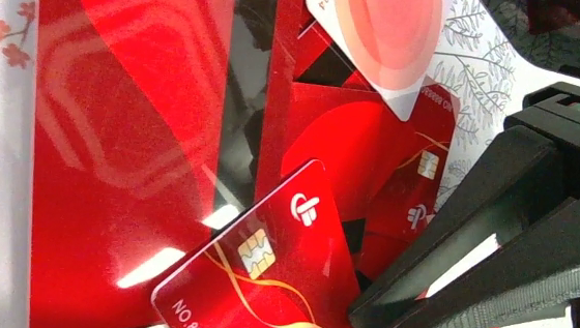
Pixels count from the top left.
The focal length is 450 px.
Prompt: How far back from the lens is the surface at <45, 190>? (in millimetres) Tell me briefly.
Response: The surface at <45, 190> has a depth from the camera of 78 millimetres.

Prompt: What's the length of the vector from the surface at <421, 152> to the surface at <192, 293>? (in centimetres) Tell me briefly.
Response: As the crow flies, the surface at <421, 152> to the surface at <192, 293> is 9.2 centimetres.

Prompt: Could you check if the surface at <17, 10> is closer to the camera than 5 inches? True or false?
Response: True

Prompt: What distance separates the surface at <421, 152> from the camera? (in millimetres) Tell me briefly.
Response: The surface at <421, 152> is at a depth of 153 millimetres.

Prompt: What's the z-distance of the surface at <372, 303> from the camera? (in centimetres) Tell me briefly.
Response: The range from the camera to the surface at <372, 303> is 13.1 centimetres.

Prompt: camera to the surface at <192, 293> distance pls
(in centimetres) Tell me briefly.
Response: The distance from the camera to the surface at <192, 293> is 9.7 centimetres.

